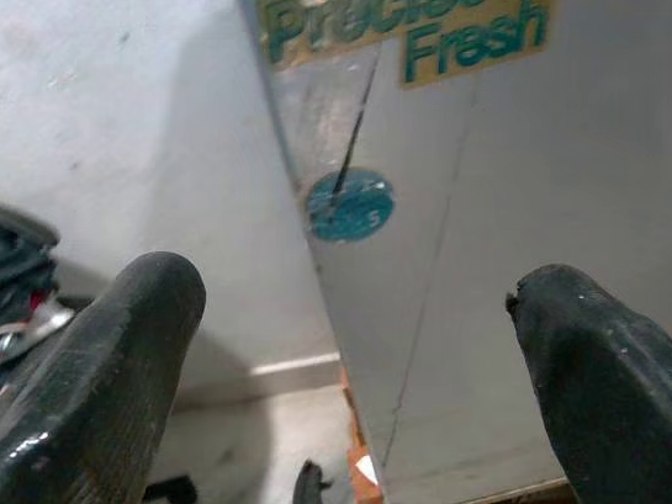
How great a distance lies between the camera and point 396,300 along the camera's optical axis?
1.559 ft

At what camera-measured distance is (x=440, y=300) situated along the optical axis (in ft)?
1.58

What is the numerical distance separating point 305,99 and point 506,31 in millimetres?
152

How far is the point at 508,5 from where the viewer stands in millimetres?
360

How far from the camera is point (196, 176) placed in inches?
35.95

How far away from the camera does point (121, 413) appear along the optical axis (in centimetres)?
6.2

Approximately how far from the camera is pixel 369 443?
0.58 metres

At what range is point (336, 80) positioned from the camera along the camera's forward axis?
1.210 feet

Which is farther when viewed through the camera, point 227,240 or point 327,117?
point 227,240

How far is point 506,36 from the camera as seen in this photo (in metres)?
0.37

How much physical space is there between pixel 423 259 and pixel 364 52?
18.5cm

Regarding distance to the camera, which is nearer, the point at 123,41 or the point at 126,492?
the point at 126,492

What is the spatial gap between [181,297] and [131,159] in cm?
89.4

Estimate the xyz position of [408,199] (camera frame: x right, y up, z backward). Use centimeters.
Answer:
(6.0, 4.4, -42.2)

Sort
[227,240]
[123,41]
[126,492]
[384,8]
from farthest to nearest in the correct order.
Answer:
1. [227,240]
2. [123,41]
3. [384,8]
4. [126,492]

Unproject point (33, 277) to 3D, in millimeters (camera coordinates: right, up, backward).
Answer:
(-496, -42, -795)

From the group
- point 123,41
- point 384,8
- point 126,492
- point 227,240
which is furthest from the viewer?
point 227,240

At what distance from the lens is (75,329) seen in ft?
0.23

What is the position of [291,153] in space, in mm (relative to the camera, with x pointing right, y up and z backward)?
(-35, 77, -394)

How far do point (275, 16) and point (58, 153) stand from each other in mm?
713

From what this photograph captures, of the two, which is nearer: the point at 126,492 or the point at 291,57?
the point at 126,492

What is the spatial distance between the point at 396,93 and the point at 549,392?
0.32 metres

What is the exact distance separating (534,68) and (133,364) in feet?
1.30
